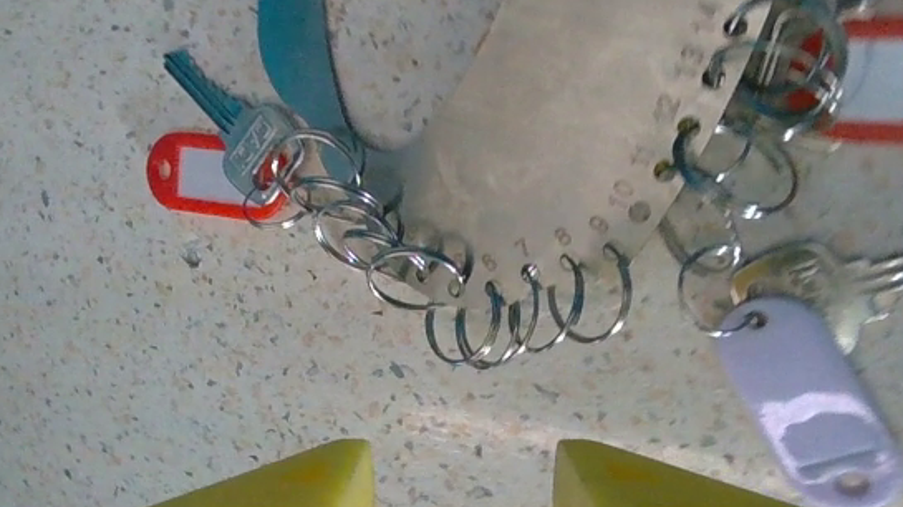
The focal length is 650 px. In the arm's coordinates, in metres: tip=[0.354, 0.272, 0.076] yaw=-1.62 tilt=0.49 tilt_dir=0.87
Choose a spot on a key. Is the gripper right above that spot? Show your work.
Key: pixel (854, 294)
Spot straight below the gripper: (566, 338)
Error right in the picture ≈ 0.056 m
Error up in the picture ≈ 0.015 m
Picture right, in the arm's axes = (cos(yaw), sin(yaw)) = (cos(-1.62), sin(-1.62)) = (-0.049, -0.999)
Picture up, in the arm's axes = (-sin(yaw), cos(yaw)) = (0.999, -0.049)
Move = error right × picture right + error up × picture up = 0.056 × (-0.049, -0.999) + 0.015 × (0.999, -0.049) = (0.012, -0.057) m
New position = tip + move = (0.354, 0.272) + (0.012, -0.057) = (0.366, 0.215) m
Length of the move = √(0.012² + (-0.057)²) = 0.058 m
Lined up (within 0.02 m)? 0.058 ≥ 0.02, so no
